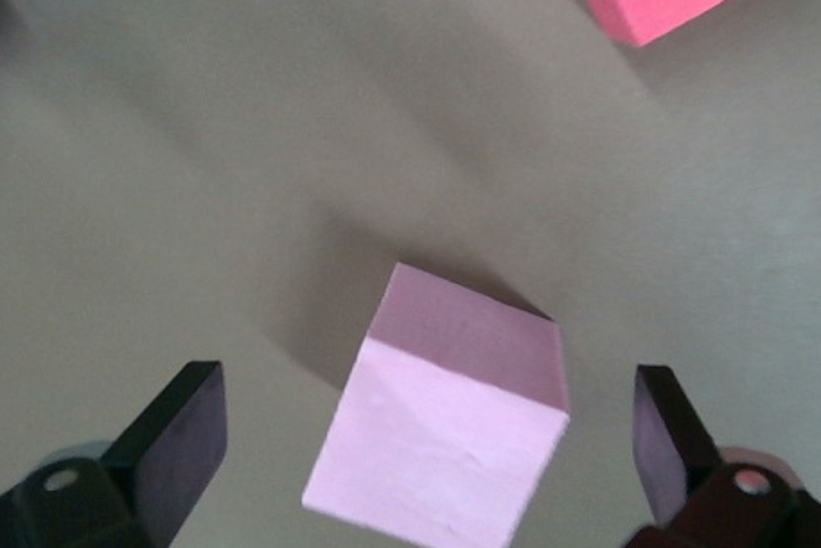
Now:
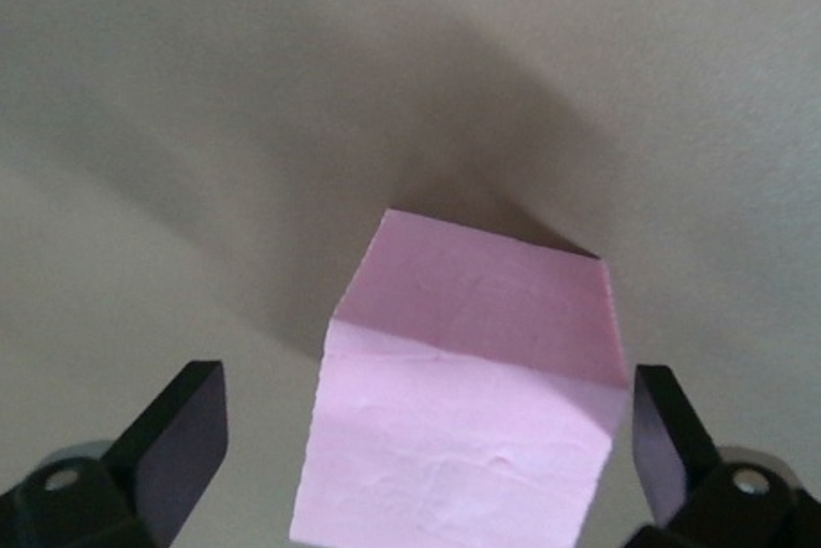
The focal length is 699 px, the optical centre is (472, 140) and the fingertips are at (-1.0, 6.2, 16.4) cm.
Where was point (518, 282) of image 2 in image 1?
[493, 329]
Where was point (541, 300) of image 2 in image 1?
[509, 344]
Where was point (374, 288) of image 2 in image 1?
[393, 318]
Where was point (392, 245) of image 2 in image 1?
[404, 289]
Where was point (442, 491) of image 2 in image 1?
[424, 476]
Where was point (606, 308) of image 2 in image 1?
[555, 356]
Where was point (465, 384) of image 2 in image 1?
[453, 396]
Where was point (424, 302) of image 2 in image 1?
[428, 333]
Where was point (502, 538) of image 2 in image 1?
[462, 518]
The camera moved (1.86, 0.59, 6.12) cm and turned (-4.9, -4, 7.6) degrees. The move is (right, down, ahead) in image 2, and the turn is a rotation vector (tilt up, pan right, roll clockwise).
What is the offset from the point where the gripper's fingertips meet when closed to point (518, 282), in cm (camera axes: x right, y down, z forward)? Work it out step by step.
In image 1: (493, 329)
Lens distortion: small
With the camera's turn undone = (493, 329) rotated by (4.9, 4, -7.6) degrees = (562, 260)
Shift in x = 562 - 518 = 44 px
Pixels from centre = 562 - 472 = 90 px
Depth = (focal length * move right - pixels from centre * move ahead) / shift = (699 * 1.86 - 90 * 6.12) / 44 = (1300.14 - 550.8) / 44 = 749.34 / 44 = 17.0 cm
Right of the camera = (x - centre x) * depth / focal length = (518 - 472) * 17.0 / 699 = 1.1 cm
Down from the camera = (y - centre y) * depth / focal length = (282 - 140) * 17.0 / 699 = 3.5 cm
From the fingertips = (right, down, depth) - fingertips = (1.1, 3.5, 17.0) - (-1.0, 6.2, 16.4) = (2.1, -2.7, 0.6) cm
Between the fingers? no
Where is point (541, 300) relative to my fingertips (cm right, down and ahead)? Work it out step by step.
In image 1: (509, 344)
Lens distortion: small
With the camera's turn undone = (509, 344) rotated by (4.9, 4, -7.6) degrees = (579, 272)
Shift in x = 579 - 541 = 38 px
Pixels from centre = 579 - 472 = 107 px
Depth = (focal length * move right - pixels from centre * move ahead) / shift = (699 * 1.86 - 107 * 6.12) / 38 = (1300.14 - 654.84) / 38 = 645.3 / 38 = 17.0 cm
Right of the camera = (x - centre x) * depth / focal length = (541 - 472) * 17.0 / 699 = 1.7 cm
Down from the camera = (y - centre y) * depth / focal length = (300 - 140) * 17.0 / 699 = 3.9 cm
From the fingertips = (right, down, depth) - fingertips = (1.7, 3.9, 17.0) - (-1.0, 6.2, 16.4) = (2.7, -2.3, 0.6) cm
Between the fingers? no
